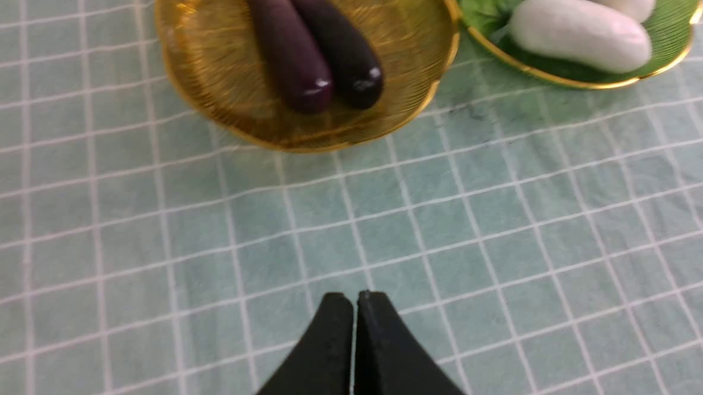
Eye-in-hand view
A string stretched from point (0,317) to point (556,168) would measure 43.3 cm.
Point (556,168) and point (0,317) differ in depth, and the closer of them is point (0,317).
Along the camera's viewing axis, point (563,325) is 40.7 cm out.
Point (557,182) is at a depth of 45.1 cm.
Point (563,325) and point (457,286) sit about 8.4 cm from each other.
